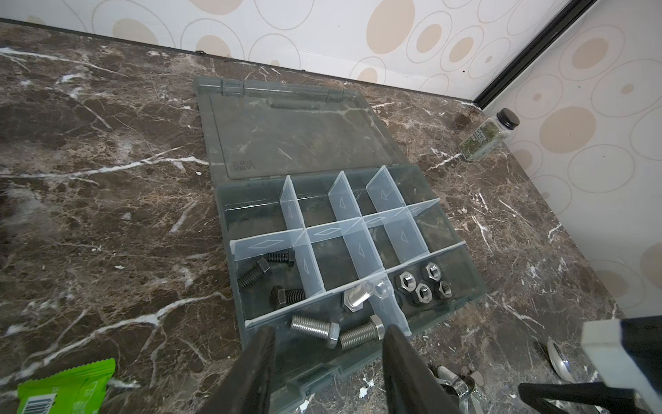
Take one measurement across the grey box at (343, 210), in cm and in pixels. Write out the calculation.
Physical size ≈ 41.4 cm
Edges: (321, 87), (371, 361)
Size in the image = √((371 - 321)² + (361 - 87)²) = 279 px
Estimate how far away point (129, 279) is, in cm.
21.8
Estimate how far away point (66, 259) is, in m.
0.208
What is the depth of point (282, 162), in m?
0.341
